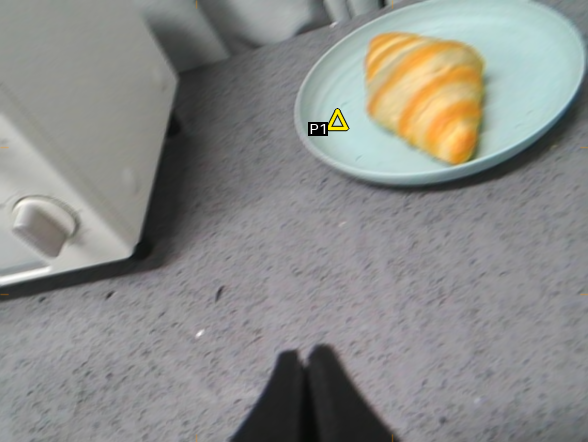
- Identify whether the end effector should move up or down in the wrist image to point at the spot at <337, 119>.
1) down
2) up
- 2
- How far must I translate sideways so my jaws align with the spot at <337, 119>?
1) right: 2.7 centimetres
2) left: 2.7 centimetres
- 1
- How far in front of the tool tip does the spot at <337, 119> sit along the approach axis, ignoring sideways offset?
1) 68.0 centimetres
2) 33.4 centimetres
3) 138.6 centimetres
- 2
